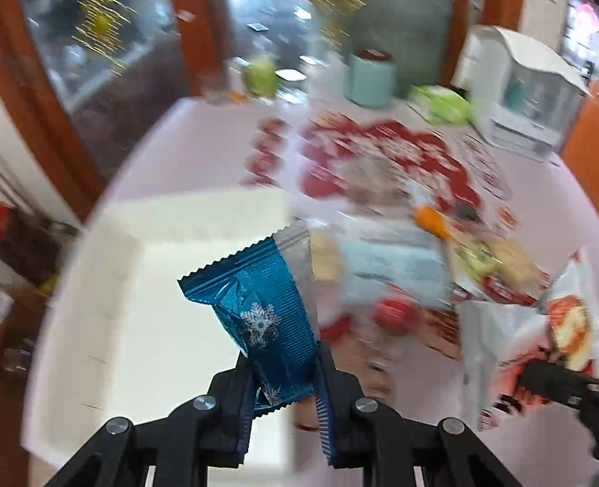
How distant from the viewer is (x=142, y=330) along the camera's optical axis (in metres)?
0.30

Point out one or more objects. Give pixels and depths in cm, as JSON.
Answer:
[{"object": "blue foil snack packet", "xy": [264, 306], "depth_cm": 9.8}, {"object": "white plastic bin", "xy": [170, 335], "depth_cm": 29.7}, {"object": "teal canister", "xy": [372, 76], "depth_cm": 55.5}]

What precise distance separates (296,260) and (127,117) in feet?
5.89

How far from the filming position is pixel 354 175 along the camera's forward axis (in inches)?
15.55

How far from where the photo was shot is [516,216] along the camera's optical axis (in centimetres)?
41.2

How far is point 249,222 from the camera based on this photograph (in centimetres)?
34.4

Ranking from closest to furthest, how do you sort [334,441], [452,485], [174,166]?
[452,485] < [334,441] < [174,166]

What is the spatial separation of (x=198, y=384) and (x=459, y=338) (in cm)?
29.9

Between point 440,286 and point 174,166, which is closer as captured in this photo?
point 440,286

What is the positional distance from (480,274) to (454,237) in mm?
61

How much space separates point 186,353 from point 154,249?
0.541ft

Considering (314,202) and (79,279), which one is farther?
(314,202)

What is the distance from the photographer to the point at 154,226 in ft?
1.13

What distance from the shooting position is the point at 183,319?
0.31 m

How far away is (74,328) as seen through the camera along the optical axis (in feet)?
0.81

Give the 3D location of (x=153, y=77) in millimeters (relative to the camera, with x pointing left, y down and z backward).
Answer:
(961, -1174, -1562)

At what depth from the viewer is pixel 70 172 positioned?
36.48 inches

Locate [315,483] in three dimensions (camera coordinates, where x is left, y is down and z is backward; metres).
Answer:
(-0.019, 0.223, -0.202)
